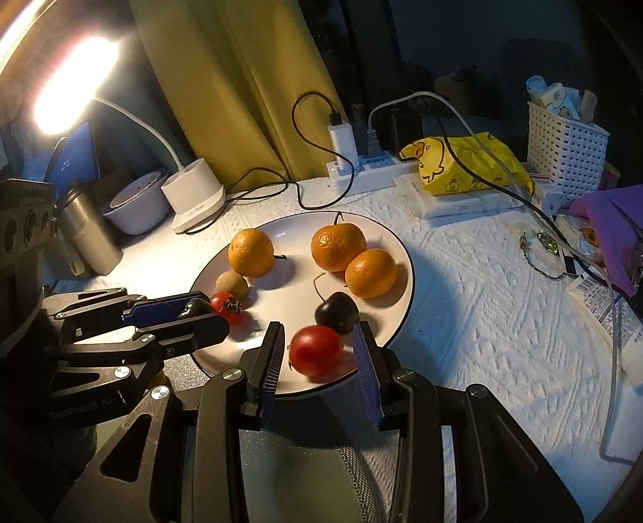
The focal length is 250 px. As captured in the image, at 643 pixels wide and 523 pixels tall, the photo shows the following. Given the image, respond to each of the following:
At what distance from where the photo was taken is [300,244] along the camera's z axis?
9.32 inches

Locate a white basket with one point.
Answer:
(567, 161)

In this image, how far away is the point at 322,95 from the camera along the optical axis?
0.268 meters

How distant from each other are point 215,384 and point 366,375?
55 mm

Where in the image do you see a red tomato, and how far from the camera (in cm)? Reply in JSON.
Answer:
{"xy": [226, 306], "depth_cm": 17.1}

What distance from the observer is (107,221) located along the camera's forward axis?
0.314 meters

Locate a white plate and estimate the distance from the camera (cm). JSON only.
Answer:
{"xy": [297, 237], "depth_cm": 24.0}

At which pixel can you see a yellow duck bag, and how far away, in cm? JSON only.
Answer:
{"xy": [445, 176], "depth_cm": 20.7}

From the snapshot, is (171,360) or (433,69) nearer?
(171,360)

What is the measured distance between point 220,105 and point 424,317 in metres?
0.361

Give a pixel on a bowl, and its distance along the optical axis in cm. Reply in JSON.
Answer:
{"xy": [137, 207], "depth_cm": 32.8}

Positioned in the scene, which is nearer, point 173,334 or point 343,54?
point 173,334

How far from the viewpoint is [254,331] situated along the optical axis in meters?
0.177

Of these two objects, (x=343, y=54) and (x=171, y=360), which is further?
(x=343, y=54)

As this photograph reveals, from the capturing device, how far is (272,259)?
21.4cm

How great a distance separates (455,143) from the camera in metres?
0.206

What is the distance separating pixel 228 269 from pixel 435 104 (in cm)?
37.8

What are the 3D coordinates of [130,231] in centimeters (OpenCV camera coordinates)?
(-34.9, -5.8, 36.1)

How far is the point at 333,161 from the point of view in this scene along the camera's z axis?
1.119 feet

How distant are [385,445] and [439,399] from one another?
7.1cm

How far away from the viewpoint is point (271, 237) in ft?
0.796

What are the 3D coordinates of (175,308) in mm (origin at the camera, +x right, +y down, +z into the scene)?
(-91, 29, 138)

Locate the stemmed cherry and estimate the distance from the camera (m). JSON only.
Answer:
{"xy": [336, 313], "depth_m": 0.148}
